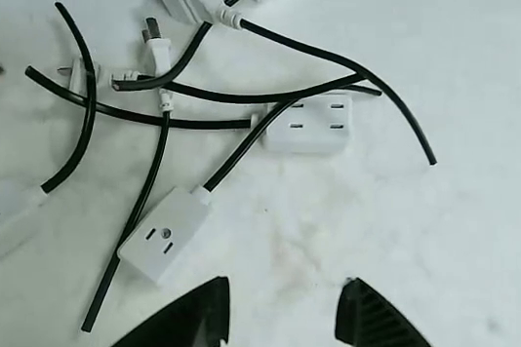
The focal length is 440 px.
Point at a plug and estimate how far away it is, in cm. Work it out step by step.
Pixel: (165, 232)
Edge pixels: (137, 270), (194, 191)
Span in pixels = sqrt((194 - 137)**2 + (270 - 191)**2) = 97 px
Real span ~ 5.1 cm
Distance from the camera = focal length * real span / span in pixels = 440 * 5.1 / 97 = 23.1 cm
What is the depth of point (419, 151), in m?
0.258
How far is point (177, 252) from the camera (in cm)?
22.5
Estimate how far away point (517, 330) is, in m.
0.241
